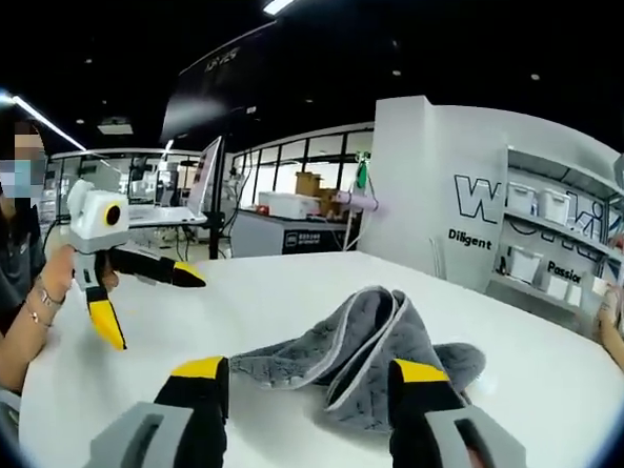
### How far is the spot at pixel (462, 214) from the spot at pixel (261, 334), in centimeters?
224.9

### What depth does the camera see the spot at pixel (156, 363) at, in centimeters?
18.6

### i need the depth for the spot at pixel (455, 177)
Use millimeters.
1880

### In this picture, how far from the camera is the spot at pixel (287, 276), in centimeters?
58.1

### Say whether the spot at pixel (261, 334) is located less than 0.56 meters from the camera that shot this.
Yes

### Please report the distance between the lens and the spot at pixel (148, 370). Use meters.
0.169

